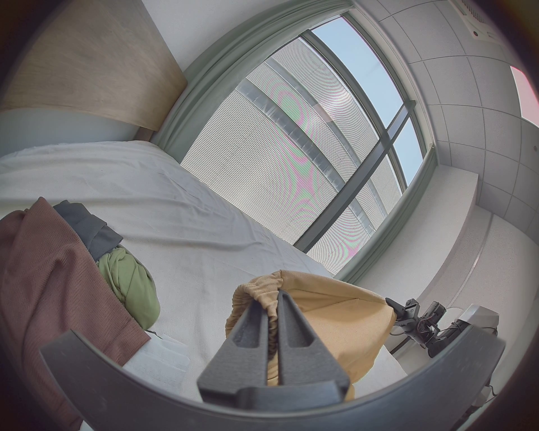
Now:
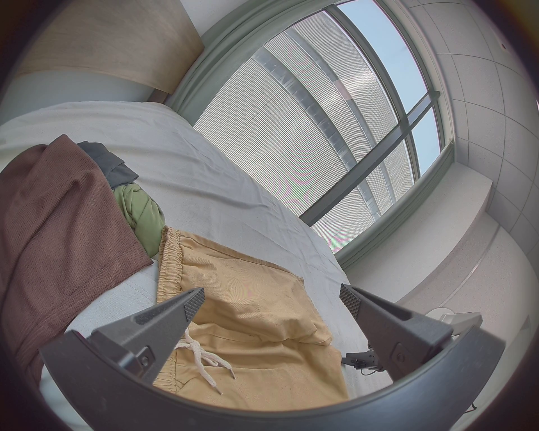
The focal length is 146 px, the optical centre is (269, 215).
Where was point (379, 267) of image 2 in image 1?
[381, 281]
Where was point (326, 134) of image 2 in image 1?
[310, 156]
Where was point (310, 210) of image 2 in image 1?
[305, 235]
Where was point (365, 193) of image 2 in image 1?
[356, 211]
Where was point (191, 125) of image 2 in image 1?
[178, 162]
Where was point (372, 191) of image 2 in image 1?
[363, 208]
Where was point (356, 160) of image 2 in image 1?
[343, 179]
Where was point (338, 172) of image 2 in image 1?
[327, 193]
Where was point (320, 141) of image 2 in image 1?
[307, 166]
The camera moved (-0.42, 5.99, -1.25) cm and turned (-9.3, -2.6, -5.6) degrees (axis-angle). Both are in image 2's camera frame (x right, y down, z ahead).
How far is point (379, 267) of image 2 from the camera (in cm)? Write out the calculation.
Same point in image 1: (381, 281)
Lens distortion: too large to triangulate
Depth ≈ 160.7 cm
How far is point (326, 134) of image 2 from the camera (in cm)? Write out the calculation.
Same point in image 1: (310, 156)
Lens distortion: too large to triangulate
Depth ≈ 112.0 cm
